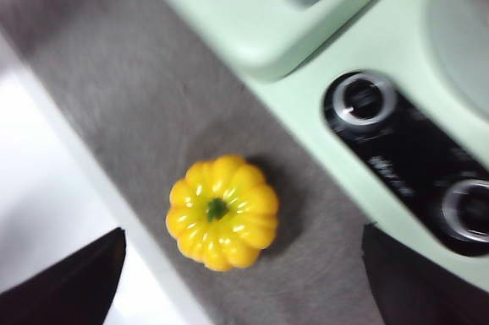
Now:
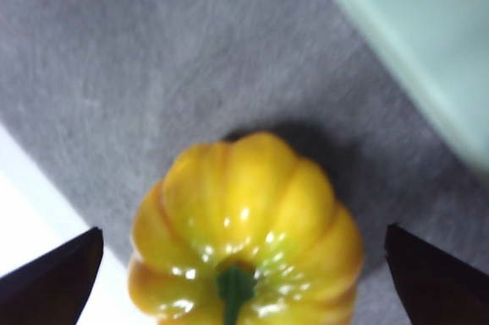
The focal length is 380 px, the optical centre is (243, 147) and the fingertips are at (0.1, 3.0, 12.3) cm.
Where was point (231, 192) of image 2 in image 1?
[213, 172]
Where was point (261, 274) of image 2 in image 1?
[225, 203]
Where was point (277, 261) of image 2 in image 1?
[232, 197]
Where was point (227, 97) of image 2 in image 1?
[219, 146]
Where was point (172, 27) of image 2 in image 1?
[194, 117]
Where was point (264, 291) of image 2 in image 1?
[227, 211]
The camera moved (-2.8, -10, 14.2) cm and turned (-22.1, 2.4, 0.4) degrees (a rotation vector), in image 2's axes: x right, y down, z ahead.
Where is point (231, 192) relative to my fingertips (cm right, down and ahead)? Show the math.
Same point in image 1: (213, 172)
Lens distortion: small
Without the rotation = (213, 172) rotated by (22.1, -2.4, -0.4) degrees = (194, 21)
Shift in y = 21 - 192 = -171 px
Pixels from centre = 21 - 147 = -126 px
Depth = (focal length * move down - pixels from centre * move ahead) / shift = (380 * (-10) - (-126) * 14.2) / (-171) = (-3800 - (-1789.2)) / (-171) = -2010.8 / (-171) = 11.8 cm
Right of the camera = (x - centre x) * depth / focal length = (231 - 243) * 11.8 / 380 = -0.4 cm
Down from the camera = (y - centre y) * depth / focal length = (192 - 147) * 11.8 / 380 = 1.4 cm
From the fingertips = (right, down, depth) - fingertips = (-0.4, 1.4, 11.8) - (0.1, 3.0, 12.3) = (-0.5, -1.6, -0.5) cm
If I closed now, would that point be between the fingertips? maybe
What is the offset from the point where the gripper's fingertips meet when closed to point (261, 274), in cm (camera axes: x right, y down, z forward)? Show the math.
Same point in image 1: (225, 203)
Lens distortion: small
Without the rotation = (225, 203) rotated by (22.1, -2.4, -0.4) degrees = (208, 54)
Shift in y = 54 - 274 = -220 px
Pixels from centre = 54 - 147 = -93 px
Depth = (focal length * move down - pixels from centre * move ahead) / shift = (380 * (-10) - (-93) * 14.2) / (-220) = (-3800 - (-1320.6)) / (-220) = -2479.4 / (-220) = 11.3 cm
Right of the camera = (x - centre x) * depth / focal length = (261 - 243) * 11.3 / 380 = 0.5 cm
Down from the camera = (y - centre y) * depth / focal length = (274 - 147) * 11.3 / 380 = 3.8 cm
From the fingertips = (right, down, depth) - fingertips = (0.5, 3.8, 11.3) - (0.1, 3.0, 12.3) = (0.4, 0.8, -1.0) cm
If I closed now, would that point be between the fingertips? yes
